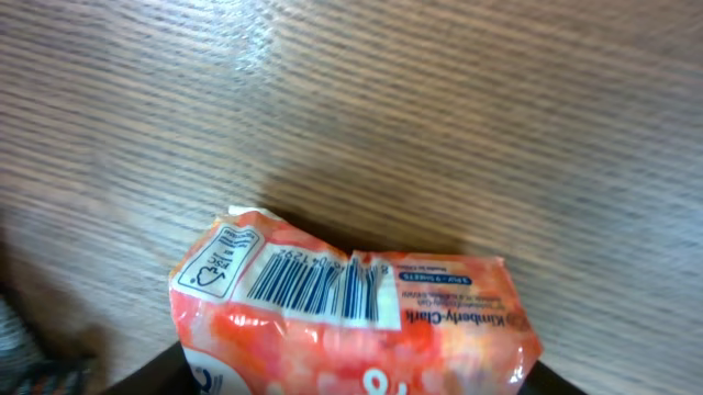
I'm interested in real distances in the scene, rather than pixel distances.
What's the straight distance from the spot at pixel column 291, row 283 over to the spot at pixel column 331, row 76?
0.047 m

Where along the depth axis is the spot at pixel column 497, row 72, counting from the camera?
0.075 m

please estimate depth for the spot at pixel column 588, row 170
0.079 m

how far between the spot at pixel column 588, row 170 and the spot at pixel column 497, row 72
0.030 m

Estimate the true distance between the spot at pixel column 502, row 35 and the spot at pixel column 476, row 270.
0.050 m

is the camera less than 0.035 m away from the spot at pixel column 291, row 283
no

